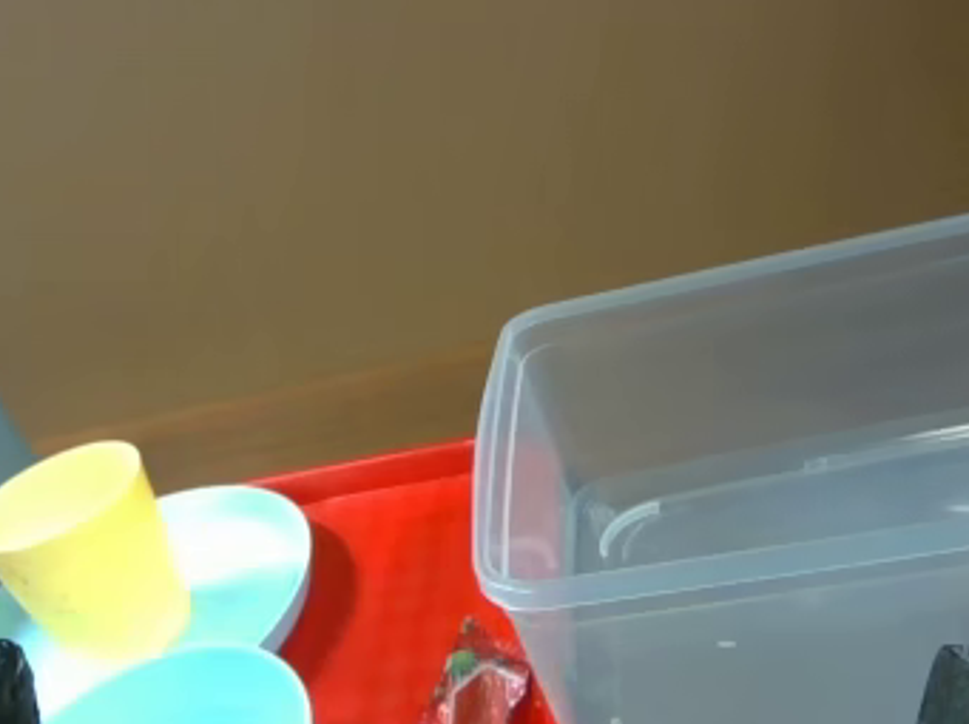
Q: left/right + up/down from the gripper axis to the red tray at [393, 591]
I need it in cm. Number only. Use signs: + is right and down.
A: [-3.9, 20.0]
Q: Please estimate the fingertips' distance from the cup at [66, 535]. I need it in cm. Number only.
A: 31.5
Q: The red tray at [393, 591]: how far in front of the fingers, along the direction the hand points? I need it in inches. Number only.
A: 10.2
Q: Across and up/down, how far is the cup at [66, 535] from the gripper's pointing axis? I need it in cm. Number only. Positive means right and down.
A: [-16.4, 14.6]
